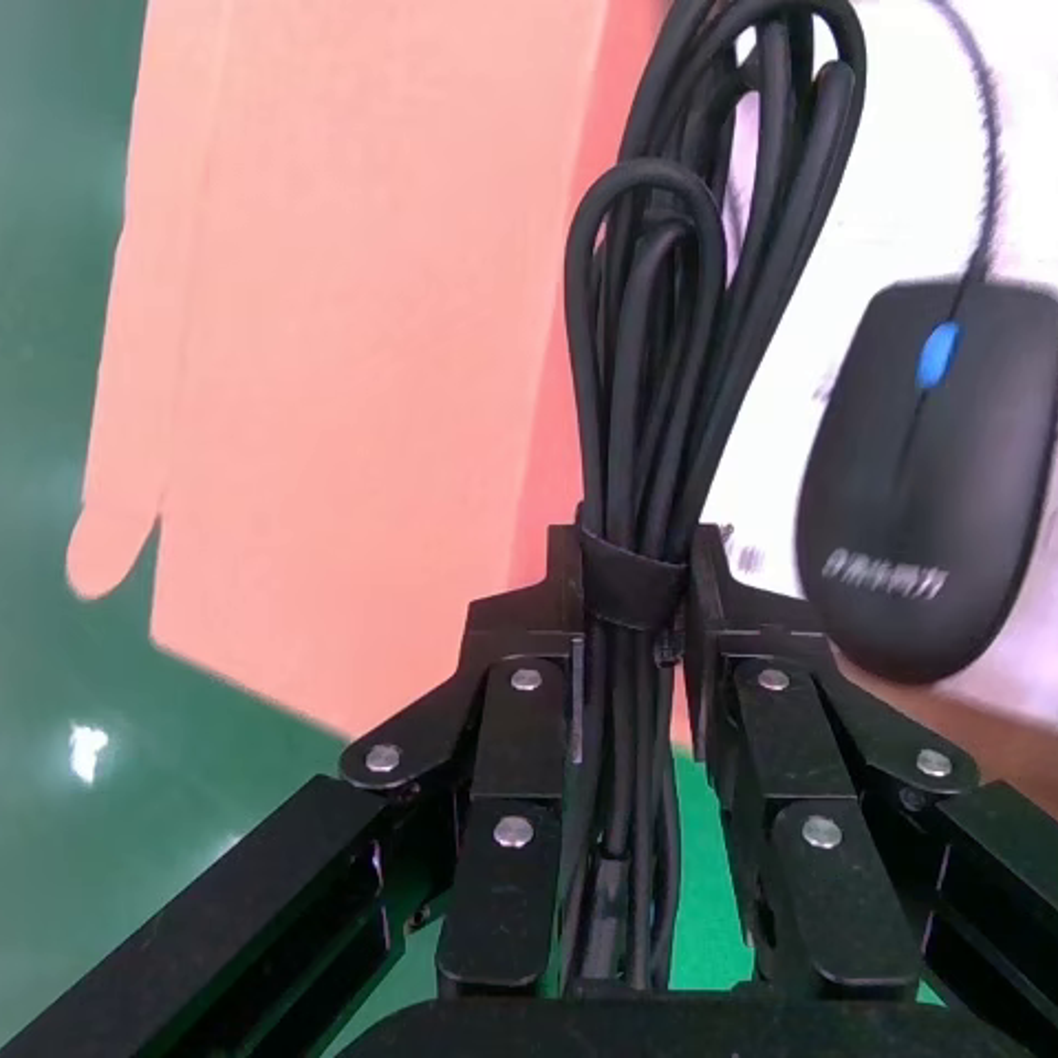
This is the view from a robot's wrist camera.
true length of the black mouse at <933, 441>: 10.8cm
the black mouse at <933, 441> span across: 6.3cm
the black mouse at <933, 441> depth from viewpoint: 25.4cm
